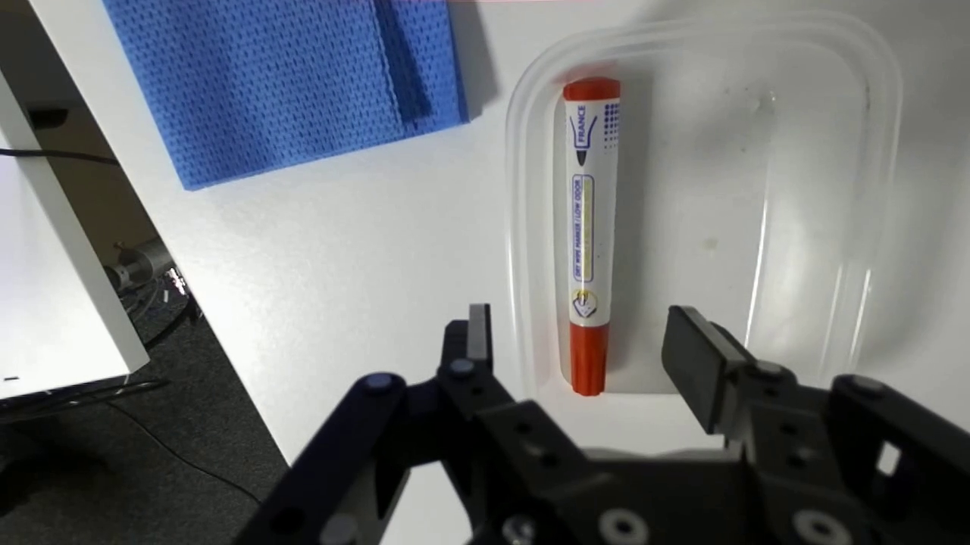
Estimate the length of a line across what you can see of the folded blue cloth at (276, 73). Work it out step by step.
Physical size ≈ 12.9 cm
Endpoints: (143, 96), (454, 44)
Size in the image = √((454 − 143)² + (96 − 44)²) = 315 px
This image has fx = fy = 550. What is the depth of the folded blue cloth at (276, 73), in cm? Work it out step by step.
Depth = focal length × physical size ÷ size in the image = 550 × 12.9 ÷ 315 = 22.5 cm
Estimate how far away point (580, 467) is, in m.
0.089
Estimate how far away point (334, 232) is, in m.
0.255
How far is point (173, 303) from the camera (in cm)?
91.4
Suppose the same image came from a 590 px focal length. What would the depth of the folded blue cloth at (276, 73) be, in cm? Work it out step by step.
Depth = focal length × physical size ÷ size in the image = 590 × 12.9 ÷ 315 = 24.2 cm
